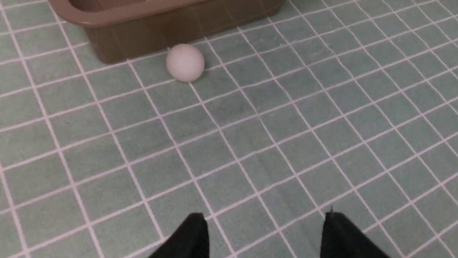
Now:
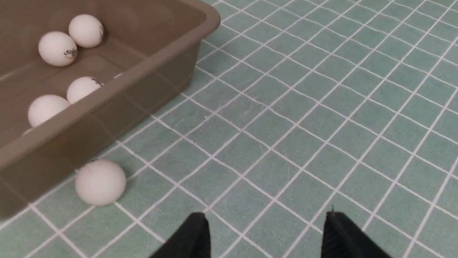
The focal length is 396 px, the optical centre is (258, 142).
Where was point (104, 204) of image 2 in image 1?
[182, 81]
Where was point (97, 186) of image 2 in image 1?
[182, 65]
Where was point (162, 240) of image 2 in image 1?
[216, 123]
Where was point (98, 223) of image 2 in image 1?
[173, 93]
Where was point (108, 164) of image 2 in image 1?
[196, 51]
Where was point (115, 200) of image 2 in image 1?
[191, 81]
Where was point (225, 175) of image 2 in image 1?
[279, 96]
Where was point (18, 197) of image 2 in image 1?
[124, 50]
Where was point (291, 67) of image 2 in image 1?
[370, 29]
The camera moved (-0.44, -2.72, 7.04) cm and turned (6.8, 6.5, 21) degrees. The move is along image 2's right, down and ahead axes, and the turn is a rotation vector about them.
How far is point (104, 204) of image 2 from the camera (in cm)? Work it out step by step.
In image 1: (182, 81)
Lens distortion: small
Without the rotation = (182, 81) rotated by (-6.8, -6.5, -21) degrees = (127, 167)
Parallax in y = 167 - 204 = -37 px
Pixels from centre = 167 - 142 = 25 px
Depth = (focal length * move down - pixels from centre * move ahead) / parallax = (396 * (-2.72) - 25 * 7.04) / (-37) = (-1077.12 - 176) / (-37) = -1253.12 / (-37) = 33.9 cm
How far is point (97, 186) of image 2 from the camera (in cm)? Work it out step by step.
In image 1: (182, 65)
Lens distortion: small
Without the rotation = (182, 65) rotated by (-6.8, -6.5, -21) degrees = (122, 151)
Parallax in y = 151 - 186 = -35 px
Pixels from centre = 151 - 142 = 9 px
Depth = (focal length * move down - pixels from centre * move ahead) / parallax = (396 * (-2.72) - 9 * 7.04) / (-35) = (-1077.12 - 63.36) / (-35) = -1140.48 / (-35) = 32.6 cm
